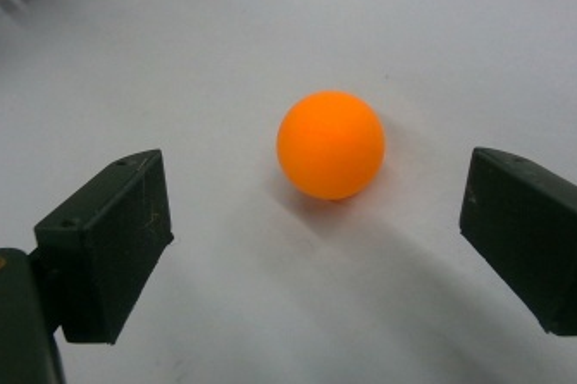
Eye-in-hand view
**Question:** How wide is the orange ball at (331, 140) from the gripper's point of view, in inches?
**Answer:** Approximately 1.5 in.

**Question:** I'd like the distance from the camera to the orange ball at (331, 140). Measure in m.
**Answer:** Approximately 0.126 m.

